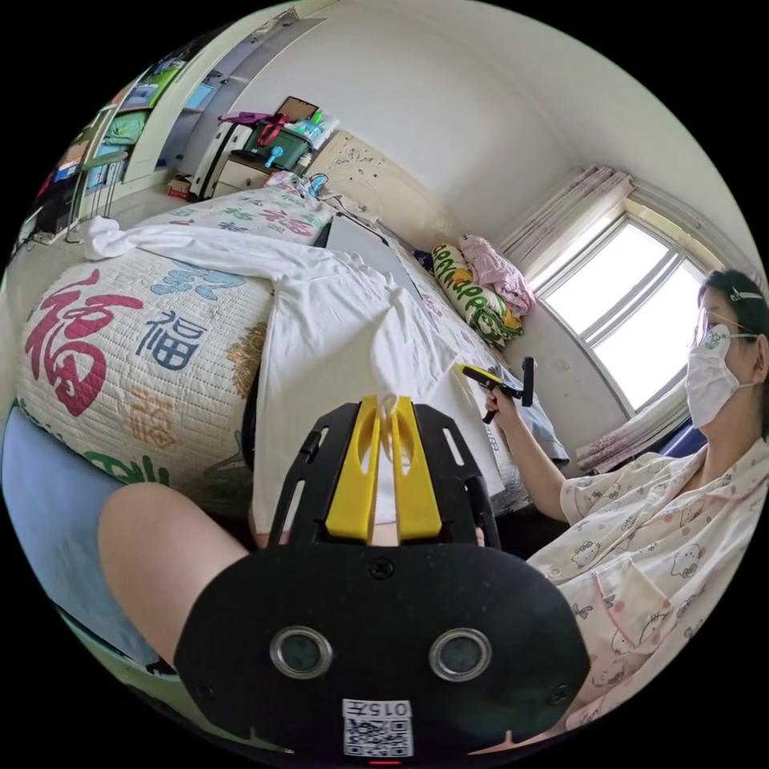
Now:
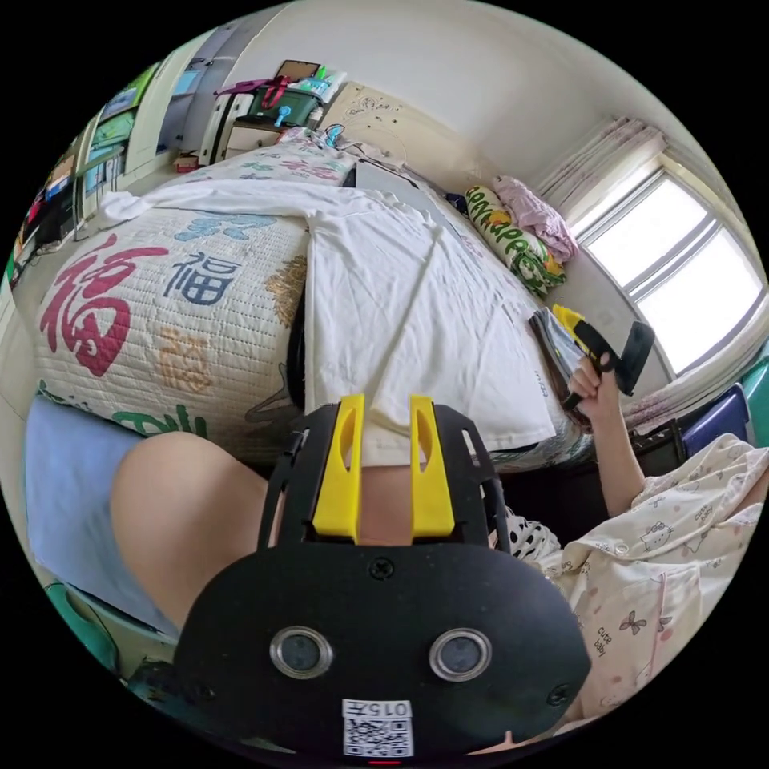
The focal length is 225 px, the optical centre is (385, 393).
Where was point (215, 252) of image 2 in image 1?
[185, 313]
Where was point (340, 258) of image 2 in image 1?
[297, 327]
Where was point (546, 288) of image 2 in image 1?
[504, 341]
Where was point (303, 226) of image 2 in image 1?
[269, 289]
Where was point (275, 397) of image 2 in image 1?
[232, 459]
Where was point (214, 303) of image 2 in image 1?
[180, 369]
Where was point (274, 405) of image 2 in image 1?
[230, 466]
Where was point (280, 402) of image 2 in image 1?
[236, 464]
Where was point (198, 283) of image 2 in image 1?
[167, 346]
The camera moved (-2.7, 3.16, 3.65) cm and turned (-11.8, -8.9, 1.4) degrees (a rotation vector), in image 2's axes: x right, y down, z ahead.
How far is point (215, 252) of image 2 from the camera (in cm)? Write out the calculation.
In image 1: (185, 313)
Lens distortion: too large to triangulate
Estimated depth ≈ 23.1 cm
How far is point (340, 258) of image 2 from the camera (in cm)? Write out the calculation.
In image 1: (297, 327)
Lens distortion: too large to triangulate
Estimated depth ≈ 32.4 cm
